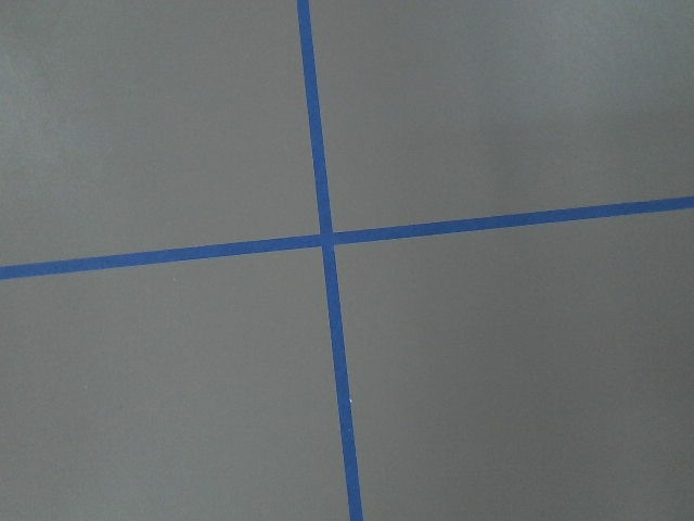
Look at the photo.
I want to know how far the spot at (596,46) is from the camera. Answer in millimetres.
roughly 444 mm
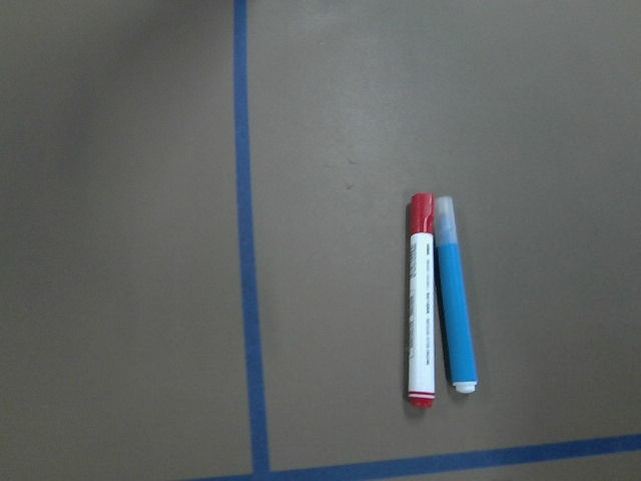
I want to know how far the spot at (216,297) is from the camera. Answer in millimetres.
roughly 296 mm
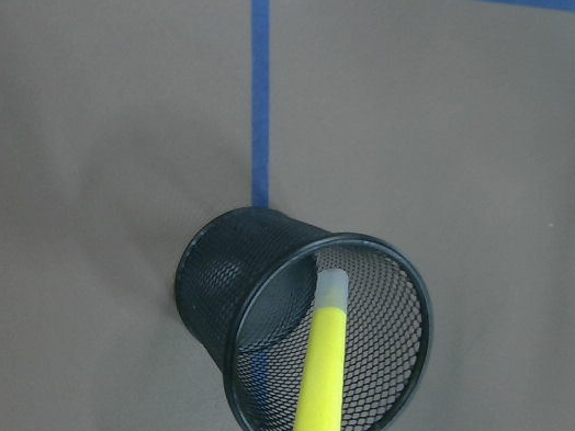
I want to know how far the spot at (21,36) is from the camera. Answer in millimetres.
roughly 220 mm
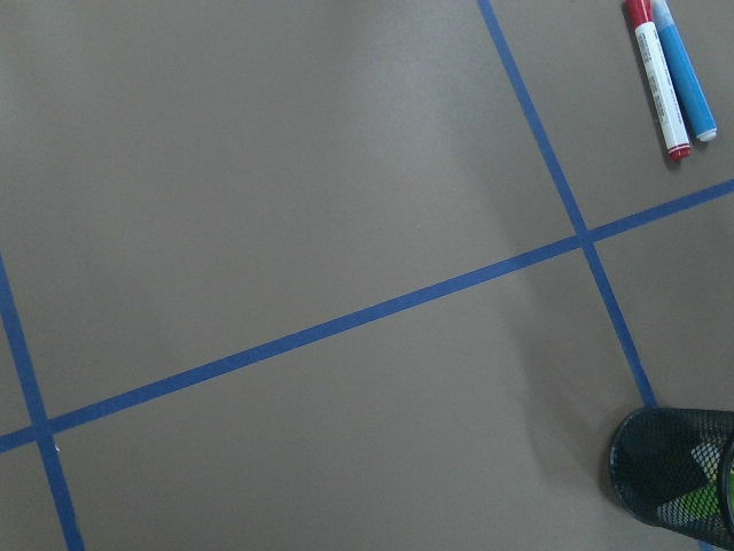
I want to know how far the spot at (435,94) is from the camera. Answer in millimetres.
roughly 411 mm
